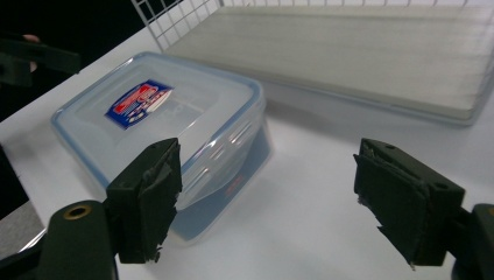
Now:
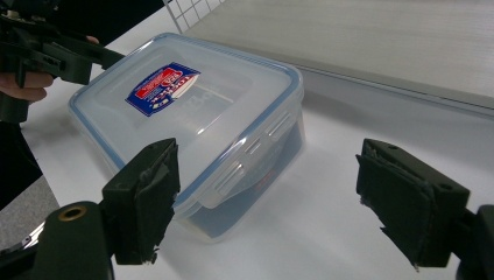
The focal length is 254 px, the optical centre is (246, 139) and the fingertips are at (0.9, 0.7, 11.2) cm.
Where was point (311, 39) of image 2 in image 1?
[279, 54]
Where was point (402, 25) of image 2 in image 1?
[359, 40]
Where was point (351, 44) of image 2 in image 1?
[313, 59]
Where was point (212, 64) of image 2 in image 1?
[185, 80]
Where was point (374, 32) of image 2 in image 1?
[334, 47]
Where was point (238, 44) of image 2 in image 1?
[214, 61]
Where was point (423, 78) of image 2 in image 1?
[375, 88]
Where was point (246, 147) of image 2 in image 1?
[211, 153]
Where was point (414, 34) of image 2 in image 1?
[368, 49]
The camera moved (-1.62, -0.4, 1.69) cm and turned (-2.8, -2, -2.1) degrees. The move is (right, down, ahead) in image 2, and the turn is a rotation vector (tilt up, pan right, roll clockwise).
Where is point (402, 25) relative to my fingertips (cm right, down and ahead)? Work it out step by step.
Match in image 1: (359, 40)
Lens distortion: small
Corrected for the turn = (359, 40) rotated by (2.8, 2, 2.1) degrees = (376, 28)
Shift in x = 376 - 402 = -26 px
Pixels from centre = 376 - 246 = 130 px
Depth = (focal length × move right - pixels from centre × move ahead) / shift = (254 × (-1.62) - 130 × 1.69) / (-26) = (-411.48 - 219.7) / (-26) = -631.18 / (-26) = 24.3 cm
Right of the camera ≈ 15.1 cm
Down from the camera ≈ -11.1 cm
From the fingertips = (right, down, depth) - fingertips = (15.1, -11.1, 24.3) - (0.9, 0.7, 11.2) = (14.2, -11.8, 13.1) cm
Between the fingers? no
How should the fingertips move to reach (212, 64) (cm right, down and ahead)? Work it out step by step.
Match in image 1: (185, 80)
Lens distortion: small
Corrected for the turn = (185, 80) rotated by (2.8, 2, 2.1) degrees = (196, 65)
Shift in x = 196 - 212 = -16 px
Pixels from centre = 196 - 246 = -50 px
Depth = (focal length × move right - pixels from centre × move ahead) / shift = (254 × (-1.62) - (-50) × 1.69) / (-16) = (-411.48 - (-84.5)) / (-16) = -326.98 / (-16) = 20.4 cm
Right of the camera = (x - centre x) × depth / focal length = (212 - 246) × 20.4 / 254 = -2.7 cm
Down from the camera = (y - centre y) × depth / focal length = (64 - 139) × 20.4 / 254 = -6.0 cm
From the fingertips = (right, down, depth) - fingertips = (-2.7, -6.0, 20.4) - (0.9, 0.7, 11.2) = (-3.6, -6.7, 9.2) cm
Between the fingers? no
